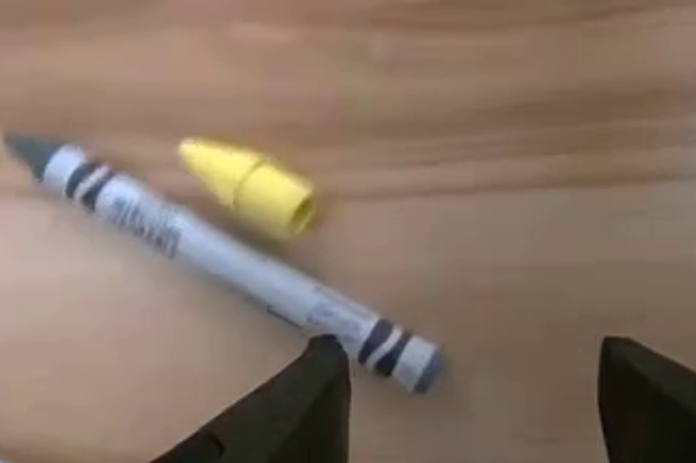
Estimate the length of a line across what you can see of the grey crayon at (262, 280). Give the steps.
Real span ≈ 9.3 cm
Edges: (5, 138), (435, 376)
Apparent span = √((435 - 5)² + (376 - 138)²) = 491 px
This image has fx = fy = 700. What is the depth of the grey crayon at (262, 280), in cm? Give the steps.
Depth = focal length × real span / apparent span = 700 × 9.3 / 491 = 13.3 cm
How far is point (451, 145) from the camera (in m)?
0.118
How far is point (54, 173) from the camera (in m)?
0.130
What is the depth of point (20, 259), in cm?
13.9
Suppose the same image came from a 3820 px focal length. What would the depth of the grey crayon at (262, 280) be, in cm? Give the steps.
Depth = focal length × real span / apparent span = 3820 × 9.3 / 491 = 72.4 cm
